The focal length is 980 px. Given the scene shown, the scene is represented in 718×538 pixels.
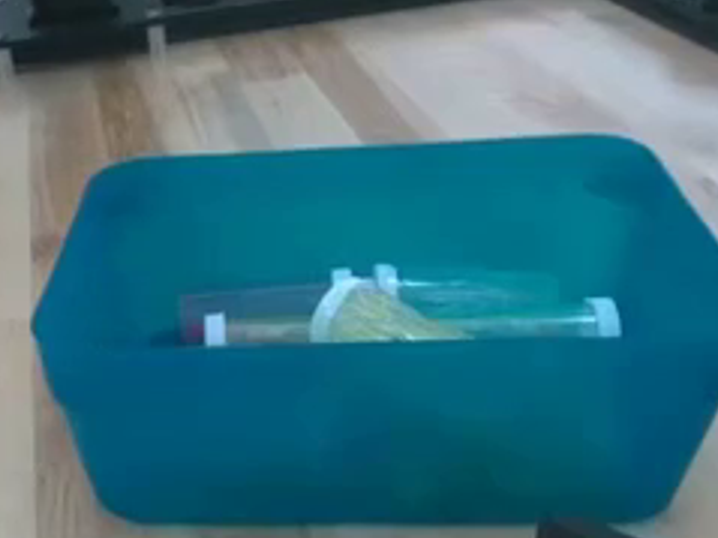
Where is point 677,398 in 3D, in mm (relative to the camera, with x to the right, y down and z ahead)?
(76, 33, 258)

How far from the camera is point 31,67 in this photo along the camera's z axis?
65.4 centimetres

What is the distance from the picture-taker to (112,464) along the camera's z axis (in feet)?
0.88

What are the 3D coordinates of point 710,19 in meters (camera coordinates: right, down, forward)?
(0.196, -0.141, 0.636)

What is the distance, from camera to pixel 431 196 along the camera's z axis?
0.35 meters

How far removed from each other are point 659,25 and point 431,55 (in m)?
0.15

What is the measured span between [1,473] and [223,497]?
81mm

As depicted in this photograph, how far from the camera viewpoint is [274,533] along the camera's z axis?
0.28 metres

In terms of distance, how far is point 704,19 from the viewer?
0.64 meters

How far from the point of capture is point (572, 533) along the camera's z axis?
4.05 inches

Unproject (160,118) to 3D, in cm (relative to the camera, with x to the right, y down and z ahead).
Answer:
(-11.6, -8.7, 56.6)

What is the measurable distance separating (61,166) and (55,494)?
26.2 centimetres

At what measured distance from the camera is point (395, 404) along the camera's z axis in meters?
0.25

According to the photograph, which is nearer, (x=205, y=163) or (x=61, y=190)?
(x=205, y=163)

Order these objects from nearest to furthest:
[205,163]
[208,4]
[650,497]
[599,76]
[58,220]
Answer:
[650,497] → [205,163] → [58,220] → [599,76] → [208,4]

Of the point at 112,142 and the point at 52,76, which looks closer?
the point at 112,142

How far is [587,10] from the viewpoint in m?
0.71

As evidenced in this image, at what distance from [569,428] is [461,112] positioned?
0.32m

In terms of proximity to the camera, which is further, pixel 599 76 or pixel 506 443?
pixel 599 76

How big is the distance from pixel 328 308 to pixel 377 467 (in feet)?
0.20

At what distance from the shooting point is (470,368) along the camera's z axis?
0.815 ft

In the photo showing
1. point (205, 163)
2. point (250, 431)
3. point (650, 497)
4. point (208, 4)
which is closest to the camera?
point (250, 431)

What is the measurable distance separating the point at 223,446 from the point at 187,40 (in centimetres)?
48.2
